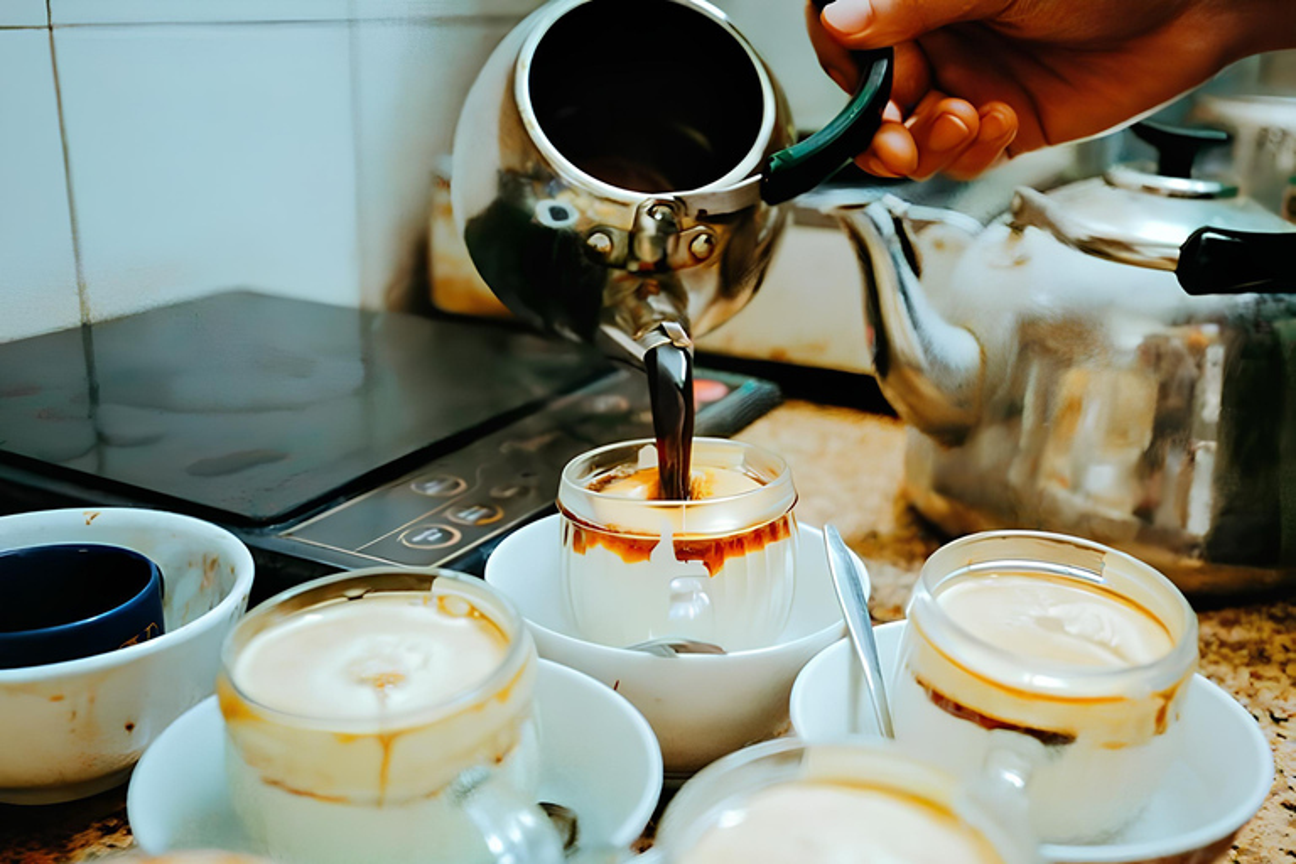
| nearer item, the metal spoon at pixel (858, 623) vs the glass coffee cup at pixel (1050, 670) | glass coffee cup |
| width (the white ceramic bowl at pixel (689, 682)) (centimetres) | 10.3 |
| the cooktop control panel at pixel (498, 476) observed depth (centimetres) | 71.1 |
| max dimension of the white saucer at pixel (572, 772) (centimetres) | 15.6 |
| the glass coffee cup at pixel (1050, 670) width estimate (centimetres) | 7.8 |
